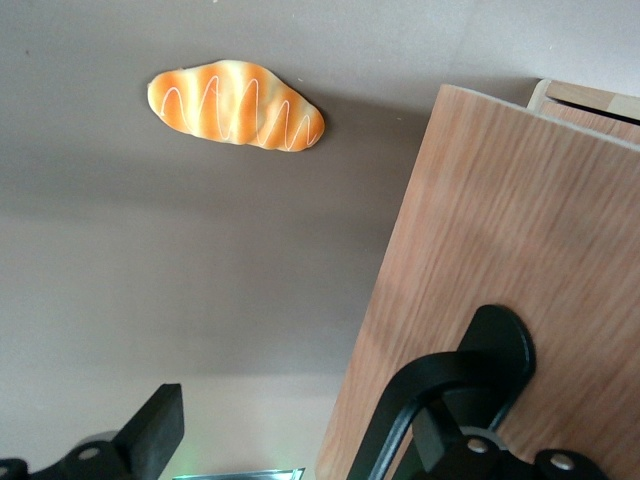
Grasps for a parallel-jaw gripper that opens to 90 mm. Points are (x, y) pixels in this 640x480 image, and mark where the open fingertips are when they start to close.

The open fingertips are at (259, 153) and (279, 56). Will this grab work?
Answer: Yes

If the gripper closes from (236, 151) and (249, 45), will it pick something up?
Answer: Yes

